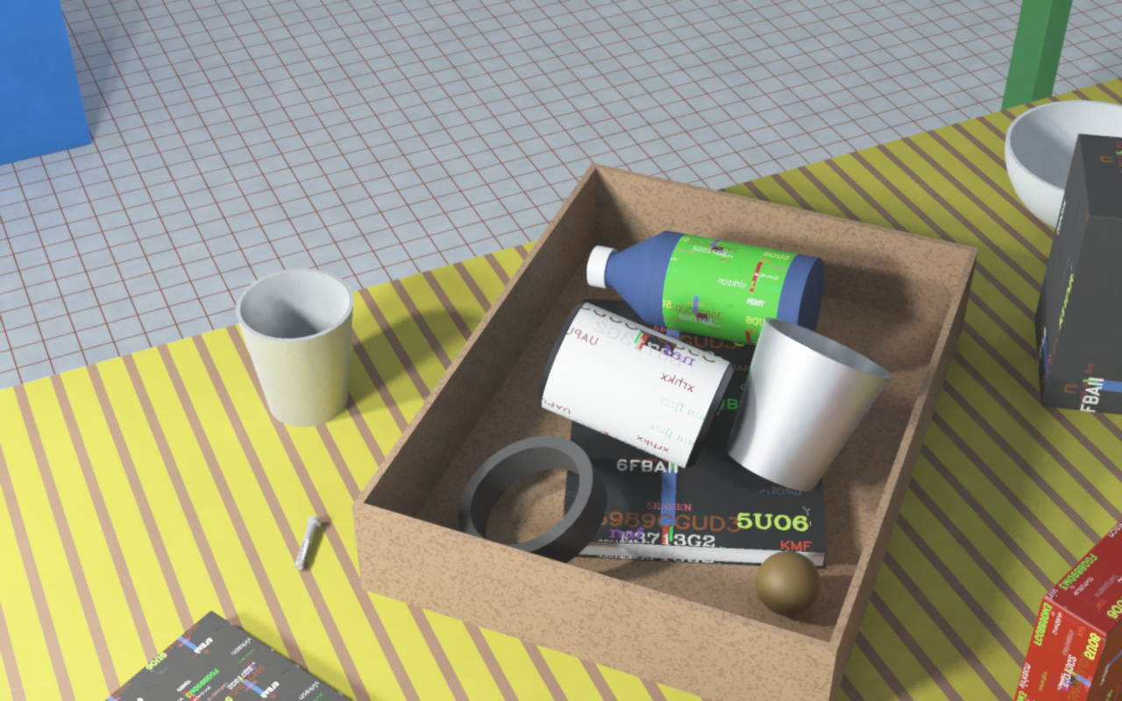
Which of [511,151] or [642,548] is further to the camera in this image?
[511,151]

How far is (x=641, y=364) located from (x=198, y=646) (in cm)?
31.9

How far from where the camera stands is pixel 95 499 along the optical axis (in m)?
1.091

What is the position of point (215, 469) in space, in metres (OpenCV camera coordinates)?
(-0.237, 0.081, 1.113)

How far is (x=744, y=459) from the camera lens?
1033mm

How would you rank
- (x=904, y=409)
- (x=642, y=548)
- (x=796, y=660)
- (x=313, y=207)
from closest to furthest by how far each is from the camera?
1. (x=796, y=660)
2. (x=642, y=548)
3. (x=904, y=409)
4. (x=313, y=207)

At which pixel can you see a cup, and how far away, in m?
(800,404), 1.009 m

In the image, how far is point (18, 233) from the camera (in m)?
2.607

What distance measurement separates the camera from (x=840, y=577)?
3.380 feet

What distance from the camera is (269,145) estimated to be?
2799 mm

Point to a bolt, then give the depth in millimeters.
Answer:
[307,541], 1051 millimeters

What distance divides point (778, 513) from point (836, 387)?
0.100 meters

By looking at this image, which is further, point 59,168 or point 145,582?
point 59,168

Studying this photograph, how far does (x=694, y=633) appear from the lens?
93.0 cm

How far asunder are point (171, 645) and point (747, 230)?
53.2cm

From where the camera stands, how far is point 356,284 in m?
2.502

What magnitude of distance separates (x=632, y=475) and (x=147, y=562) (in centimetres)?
32.0

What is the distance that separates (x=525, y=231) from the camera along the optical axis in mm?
2604

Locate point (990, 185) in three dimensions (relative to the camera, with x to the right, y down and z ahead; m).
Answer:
(0.362, -0.139, 1.368)
